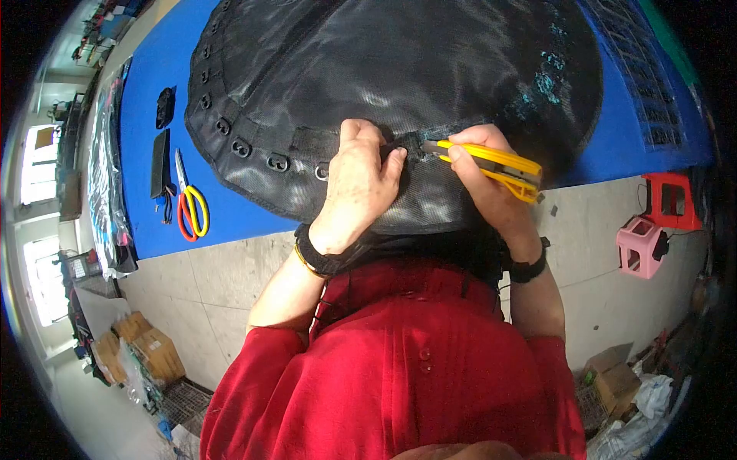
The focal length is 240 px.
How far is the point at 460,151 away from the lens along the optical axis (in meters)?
0.23

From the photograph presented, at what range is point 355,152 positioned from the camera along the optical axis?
24.1 cm

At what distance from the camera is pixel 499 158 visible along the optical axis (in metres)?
0.20

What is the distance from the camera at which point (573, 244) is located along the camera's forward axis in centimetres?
84.3

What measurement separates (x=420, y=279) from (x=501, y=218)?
0.18 metres

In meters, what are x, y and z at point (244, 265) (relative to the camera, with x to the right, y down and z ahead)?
(-0.729, 0.249, 1.268)

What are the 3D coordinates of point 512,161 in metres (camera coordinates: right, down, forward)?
(0.137, -0.059, 0.185)

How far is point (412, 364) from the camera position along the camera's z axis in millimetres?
172

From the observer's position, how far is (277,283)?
28.4 cm

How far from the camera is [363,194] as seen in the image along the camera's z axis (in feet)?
0.79

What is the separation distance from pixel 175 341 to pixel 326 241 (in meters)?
2.69

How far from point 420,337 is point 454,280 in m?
0.19

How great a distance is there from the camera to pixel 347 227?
0.25m

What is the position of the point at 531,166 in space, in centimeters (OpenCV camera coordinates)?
(15.0, -5.2, 17.1)

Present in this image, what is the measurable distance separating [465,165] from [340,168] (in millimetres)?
133

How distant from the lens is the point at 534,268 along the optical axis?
247mm
